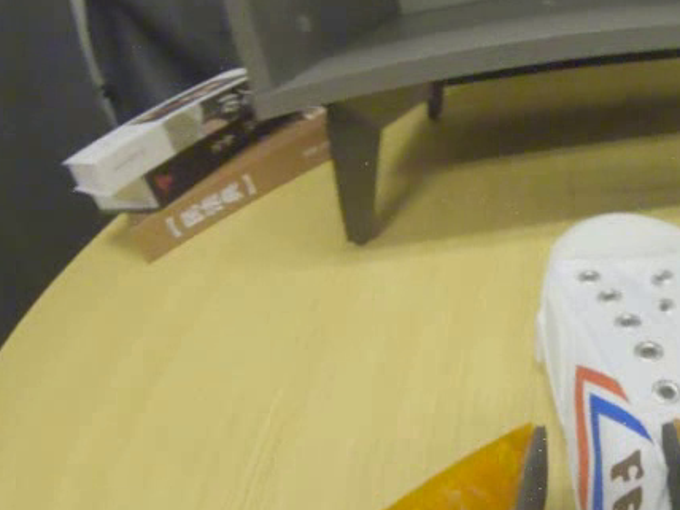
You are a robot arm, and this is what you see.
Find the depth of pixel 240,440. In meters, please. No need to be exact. I'd estimate 0.26 meters.
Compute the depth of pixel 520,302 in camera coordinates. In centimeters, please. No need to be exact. Looks like 26 centimeters.
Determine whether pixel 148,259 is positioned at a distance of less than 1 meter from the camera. Yes.
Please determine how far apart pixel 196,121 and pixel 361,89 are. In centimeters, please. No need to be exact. About 26 centimeters.
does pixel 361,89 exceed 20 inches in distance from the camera No.
